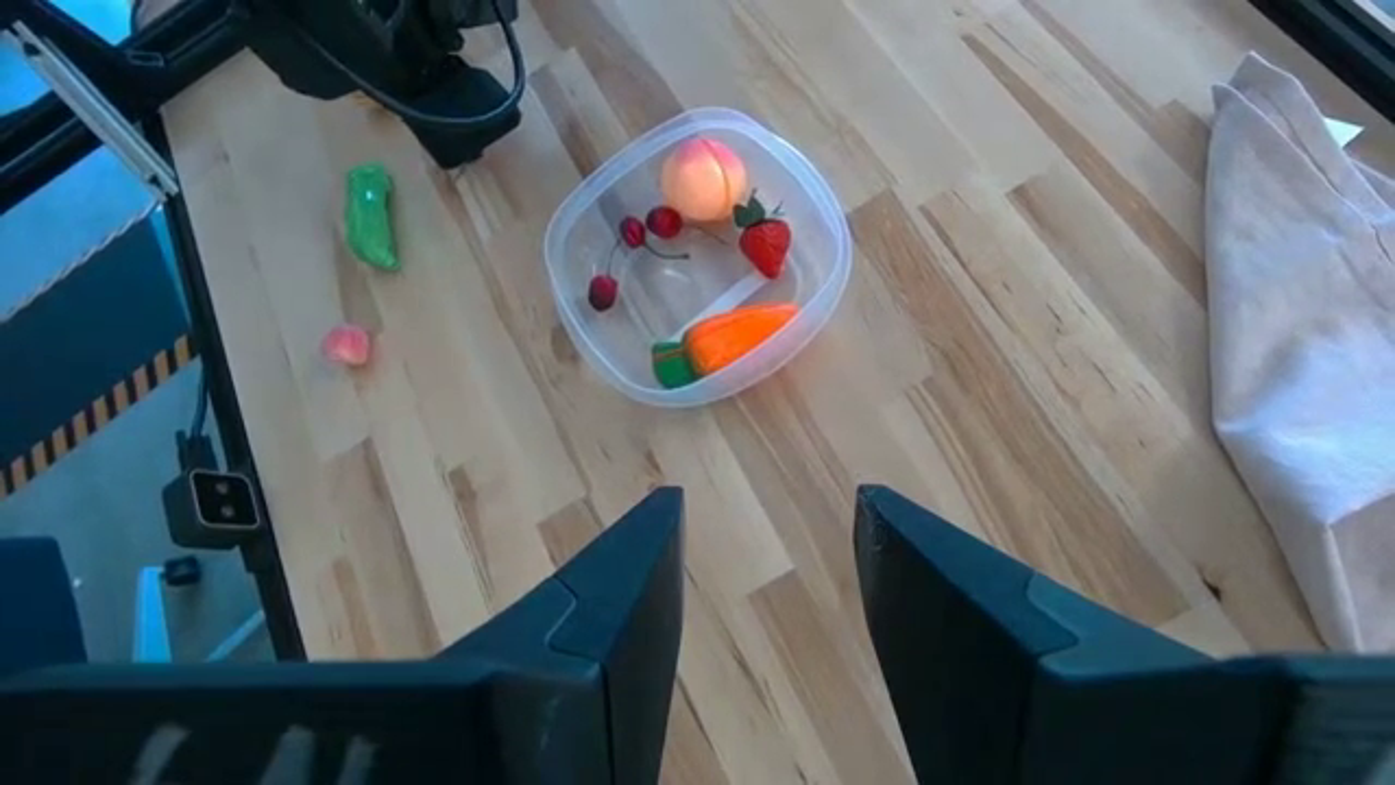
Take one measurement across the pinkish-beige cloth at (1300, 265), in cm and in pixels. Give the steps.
Physical size ≈ 27.2 cm
Edge pixels: (1300, 83), (1300, 585)
Size in the image = 585 − 83 = 502 px
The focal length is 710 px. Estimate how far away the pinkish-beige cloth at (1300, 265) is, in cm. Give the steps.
Distance = focal length × physical size / size in the image = 710 × 27.2 / 502 = 38.5 cm
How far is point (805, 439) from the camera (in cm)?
42.7
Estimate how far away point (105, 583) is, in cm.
89.4
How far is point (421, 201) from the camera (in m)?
0.551
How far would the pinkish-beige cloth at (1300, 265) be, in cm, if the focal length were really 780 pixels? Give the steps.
Distance = focal length × physical size / size in the image = 780 × 27.2 / 502 = 42.3 cm
